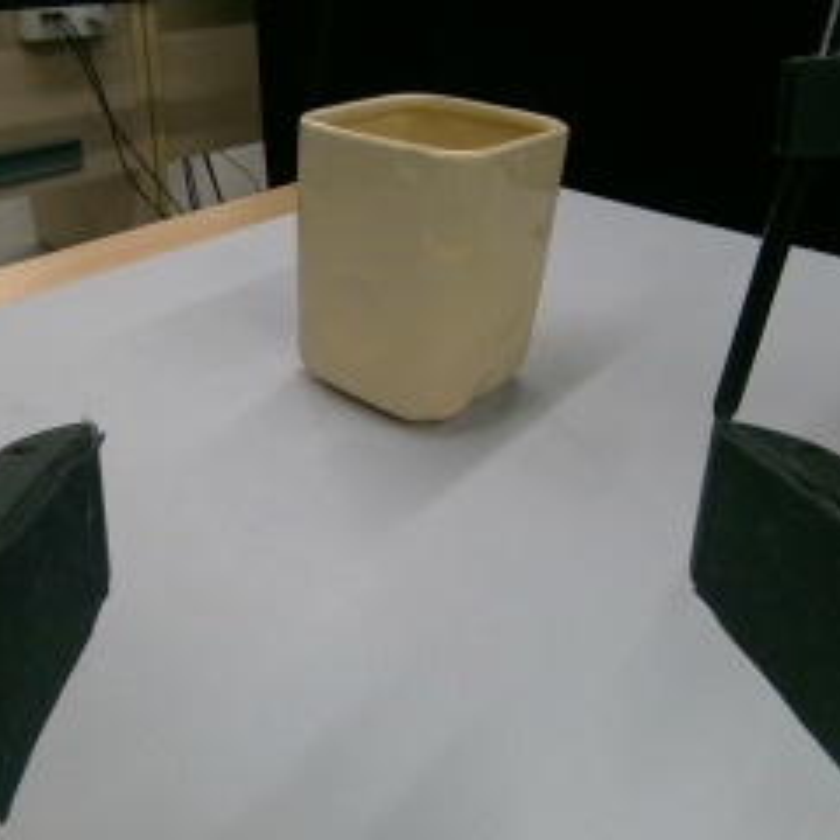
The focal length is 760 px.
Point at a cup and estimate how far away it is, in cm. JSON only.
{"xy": [428, 169], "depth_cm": 24.6}
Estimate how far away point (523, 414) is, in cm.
31.7
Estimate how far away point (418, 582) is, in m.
0.236
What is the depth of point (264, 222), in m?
0.506
